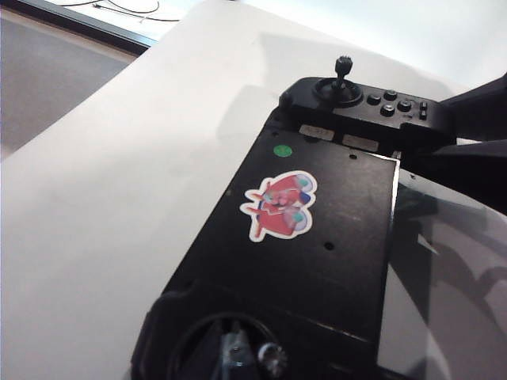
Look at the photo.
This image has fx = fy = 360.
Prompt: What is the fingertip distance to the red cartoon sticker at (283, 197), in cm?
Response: 8.6

